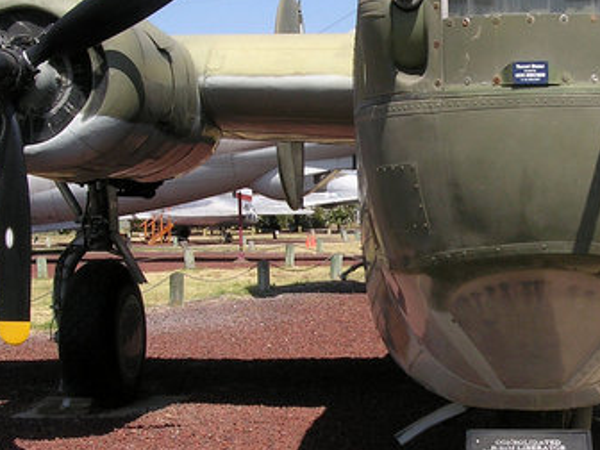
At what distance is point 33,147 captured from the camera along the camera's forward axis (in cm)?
869

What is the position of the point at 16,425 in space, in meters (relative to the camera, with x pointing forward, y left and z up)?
(9.54, 2.27, -1.63)

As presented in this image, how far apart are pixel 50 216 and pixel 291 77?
23.6 m

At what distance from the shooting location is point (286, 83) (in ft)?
31.6

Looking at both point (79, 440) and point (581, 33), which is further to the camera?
point (79, 440)

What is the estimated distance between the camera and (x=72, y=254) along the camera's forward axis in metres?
10.1

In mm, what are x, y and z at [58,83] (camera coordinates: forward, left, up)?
(8793, 1818, 1090)

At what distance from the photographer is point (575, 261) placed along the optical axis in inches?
169

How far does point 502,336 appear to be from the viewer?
4525 millimetres

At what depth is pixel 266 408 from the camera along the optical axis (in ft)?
32.1

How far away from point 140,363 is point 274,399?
1291 mm

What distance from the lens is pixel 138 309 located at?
10504mm

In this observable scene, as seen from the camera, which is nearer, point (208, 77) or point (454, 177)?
point (454, 177)

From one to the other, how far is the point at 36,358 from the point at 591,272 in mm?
10238

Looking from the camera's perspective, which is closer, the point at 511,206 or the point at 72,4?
the point at 511,206

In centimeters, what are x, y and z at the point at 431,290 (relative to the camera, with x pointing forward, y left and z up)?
(462, -55, -27)

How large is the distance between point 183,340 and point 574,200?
37.0ft

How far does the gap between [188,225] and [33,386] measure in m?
37.9

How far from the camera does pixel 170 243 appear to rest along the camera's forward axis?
48.0 m

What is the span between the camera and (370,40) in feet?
16.0

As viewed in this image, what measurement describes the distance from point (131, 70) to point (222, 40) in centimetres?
152
